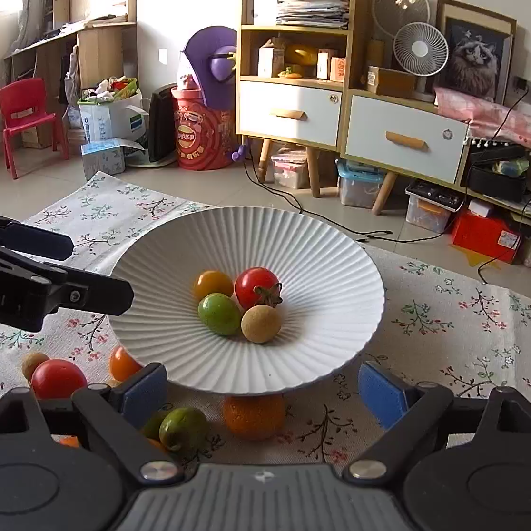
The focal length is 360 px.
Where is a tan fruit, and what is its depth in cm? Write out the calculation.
Location: (261, 321)
Edge pixels: (241, 324), (280, 324)
Apparent span = 280 - 241 = 39 px
Real span ≈ 2.7 cm
Depth = focal length × real span / apparent span = 360 × 2.7 / 39 = 24.9 cm
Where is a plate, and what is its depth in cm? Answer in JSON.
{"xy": [332, 293], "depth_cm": 27.7}
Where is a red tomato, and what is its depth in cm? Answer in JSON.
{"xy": [57, 378], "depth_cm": 19.6}
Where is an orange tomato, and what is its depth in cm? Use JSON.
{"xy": [123, 366], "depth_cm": 21.5}
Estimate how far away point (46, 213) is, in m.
0.42
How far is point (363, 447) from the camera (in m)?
0.20
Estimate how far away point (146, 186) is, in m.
1.27
